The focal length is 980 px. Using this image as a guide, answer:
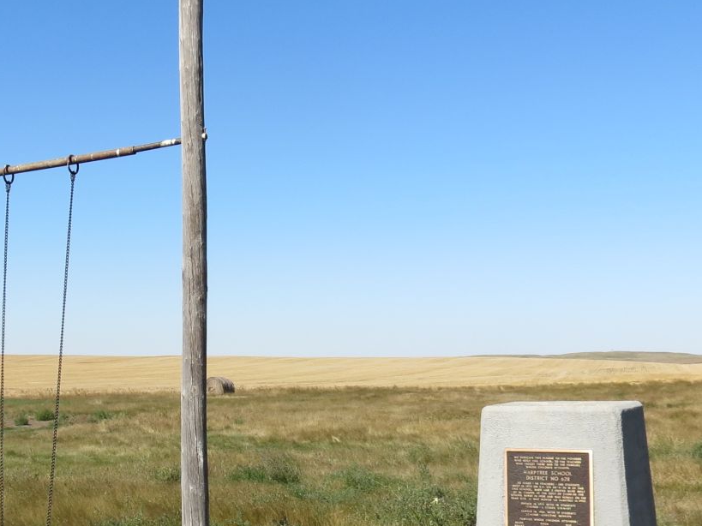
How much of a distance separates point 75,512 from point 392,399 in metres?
31.6

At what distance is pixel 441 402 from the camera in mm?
38758

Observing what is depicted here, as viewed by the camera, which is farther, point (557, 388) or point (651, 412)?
point (557, 388)

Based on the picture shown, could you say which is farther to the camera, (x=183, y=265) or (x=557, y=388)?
(x=557, y=388)

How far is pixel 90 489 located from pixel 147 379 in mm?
56758

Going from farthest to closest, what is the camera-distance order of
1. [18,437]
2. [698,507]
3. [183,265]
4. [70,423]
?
[70,423] > [18,437] > [698,507] > [183,265]

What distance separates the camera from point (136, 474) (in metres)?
16.6

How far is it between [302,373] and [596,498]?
70.7m

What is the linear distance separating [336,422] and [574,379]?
3969cm

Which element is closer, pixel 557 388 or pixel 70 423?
pixel 70 423

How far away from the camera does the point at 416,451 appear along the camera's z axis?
21046 mm

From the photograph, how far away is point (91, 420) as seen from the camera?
3115cm

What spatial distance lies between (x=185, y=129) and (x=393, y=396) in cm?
3852

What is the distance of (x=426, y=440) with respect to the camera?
23.6 m

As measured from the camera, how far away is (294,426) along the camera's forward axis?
28080mm

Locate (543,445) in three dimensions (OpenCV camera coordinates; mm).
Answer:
(1071, 1051, 5820)

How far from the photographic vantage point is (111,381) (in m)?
65.3

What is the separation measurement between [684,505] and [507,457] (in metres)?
9.23

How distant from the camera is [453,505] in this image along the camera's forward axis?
10658 millimetres

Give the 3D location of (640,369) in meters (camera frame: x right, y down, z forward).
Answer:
(21.84, 8.43, 80.25)

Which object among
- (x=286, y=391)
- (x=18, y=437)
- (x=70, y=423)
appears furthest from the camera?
(x=286, y=391)

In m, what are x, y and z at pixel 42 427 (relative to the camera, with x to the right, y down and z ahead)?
(-9.20, 4.94, 28.13)

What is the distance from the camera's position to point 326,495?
13393mm
